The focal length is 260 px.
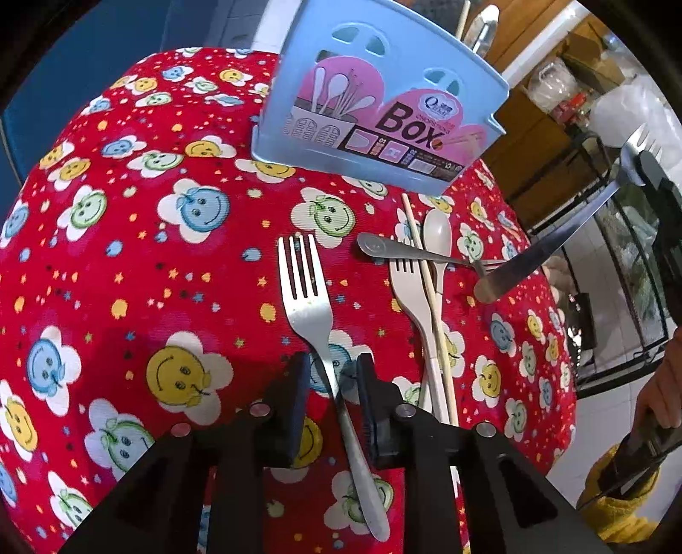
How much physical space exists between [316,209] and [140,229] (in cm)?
10.0

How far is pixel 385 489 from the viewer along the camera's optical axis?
0.106 m

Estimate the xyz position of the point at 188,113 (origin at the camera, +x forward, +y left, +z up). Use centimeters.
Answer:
(16.4, 12.8, 15.5)

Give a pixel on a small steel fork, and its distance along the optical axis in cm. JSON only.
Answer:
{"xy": [422, 254], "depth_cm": 17.4}

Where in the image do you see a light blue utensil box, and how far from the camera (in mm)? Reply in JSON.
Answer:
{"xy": [380, 111], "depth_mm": 139}

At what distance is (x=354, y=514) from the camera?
0.095m

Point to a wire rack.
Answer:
(631, 273)

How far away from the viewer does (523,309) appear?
21.9 cm

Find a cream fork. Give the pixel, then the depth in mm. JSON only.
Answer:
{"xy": [411, 294], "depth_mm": 155}

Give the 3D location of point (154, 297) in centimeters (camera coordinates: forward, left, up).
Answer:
(10.0, 8.3, -0.3)

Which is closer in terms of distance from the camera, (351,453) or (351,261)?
(351,453)

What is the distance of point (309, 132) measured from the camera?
0.504 ft

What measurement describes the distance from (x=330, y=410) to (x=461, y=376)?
9.4 centimetres

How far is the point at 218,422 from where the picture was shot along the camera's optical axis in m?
0.092

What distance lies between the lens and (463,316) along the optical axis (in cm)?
17.5

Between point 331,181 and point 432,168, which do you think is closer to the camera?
point 331,181

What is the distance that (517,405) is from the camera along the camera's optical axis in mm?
166

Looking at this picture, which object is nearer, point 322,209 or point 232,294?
point 232,294

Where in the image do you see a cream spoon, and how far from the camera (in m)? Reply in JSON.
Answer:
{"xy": [439, 239], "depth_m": 0.194}

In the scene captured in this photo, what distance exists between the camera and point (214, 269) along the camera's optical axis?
11.7cm

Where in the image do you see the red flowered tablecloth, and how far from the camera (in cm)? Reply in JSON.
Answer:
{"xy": [128, 239], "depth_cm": 10.0}

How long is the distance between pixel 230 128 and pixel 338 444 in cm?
23.6

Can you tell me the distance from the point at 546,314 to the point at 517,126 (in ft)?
3.315
